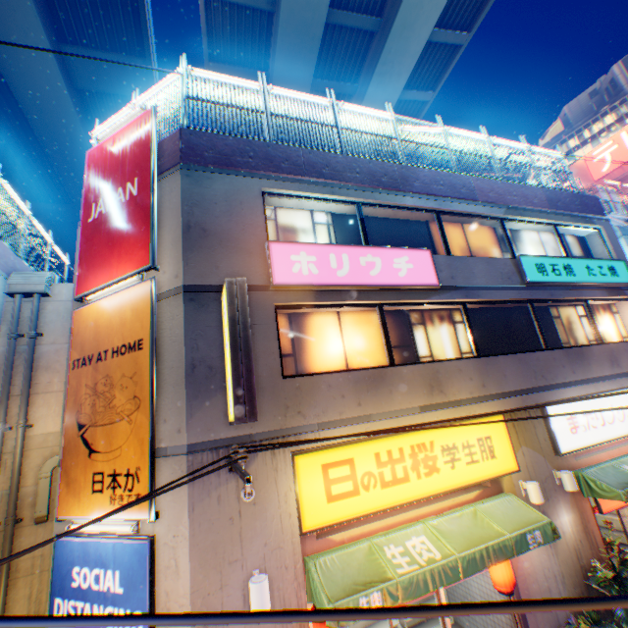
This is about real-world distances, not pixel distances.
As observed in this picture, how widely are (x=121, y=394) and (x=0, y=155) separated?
88.5ft

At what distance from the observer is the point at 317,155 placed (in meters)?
8.60

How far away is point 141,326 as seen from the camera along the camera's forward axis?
247 inches

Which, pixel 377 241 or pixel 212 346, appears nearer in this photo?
pixel 212 346

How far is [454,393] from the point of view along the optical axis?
301 inches

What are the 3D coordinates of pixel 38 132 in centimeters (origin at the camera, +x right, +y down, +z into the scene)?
(-1668, -1097, 1903)

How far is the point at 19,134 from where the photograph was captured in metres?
20.7

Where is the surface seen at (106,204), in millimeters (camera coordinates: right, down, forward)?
(-5122, -2700, 7750)

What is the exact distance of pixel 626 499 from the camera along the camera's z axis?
7.42 metres

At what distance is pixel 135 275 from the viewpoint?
22.7 feet

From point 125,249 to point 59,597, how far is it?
6735 millimetres

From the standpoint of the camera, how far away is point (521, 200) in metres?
11.2

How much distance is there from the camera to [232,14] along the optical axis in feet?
50.1

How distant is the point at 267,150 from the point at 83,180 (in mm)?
22262

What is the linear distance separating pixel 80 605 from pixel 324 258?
7946mm

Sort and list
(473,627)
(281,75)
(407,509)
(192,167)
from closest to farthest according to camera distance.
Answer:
1. (407,509)
2. (192,167)
3. (473,627)
4. (281,75)

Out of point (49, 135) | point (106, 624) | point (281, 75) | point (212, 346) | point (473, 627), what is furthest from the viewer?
point (49, 135)

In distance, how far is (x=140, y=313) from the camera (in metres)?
6.36

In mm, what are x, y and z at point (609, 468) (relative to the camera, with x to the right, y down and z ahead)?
(7979, 4168, 8469)

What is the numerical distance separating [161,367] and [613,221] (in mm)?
29410

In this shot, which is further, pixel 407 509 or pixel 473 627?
pixel 473 627

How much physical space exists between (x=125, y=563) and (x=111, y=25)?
901 inches

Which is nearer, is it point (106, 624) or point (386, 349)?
point (106, 624)
